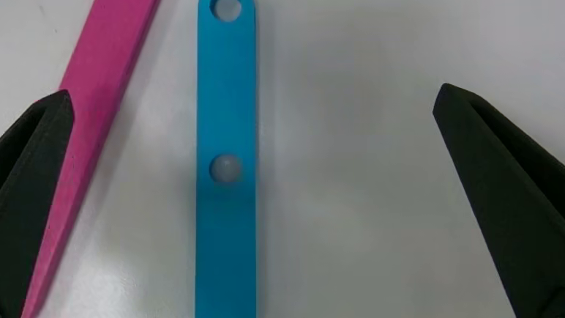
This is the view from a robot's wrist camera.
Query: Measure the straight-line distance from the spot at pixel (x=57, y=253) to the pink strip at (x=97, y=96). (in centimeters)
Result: 4.9 cm
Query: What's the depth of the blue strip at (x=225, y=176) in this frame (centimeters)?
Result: 14.7 cm
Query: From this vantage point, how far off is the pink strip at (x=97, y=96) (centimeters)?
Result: 14.0 cm
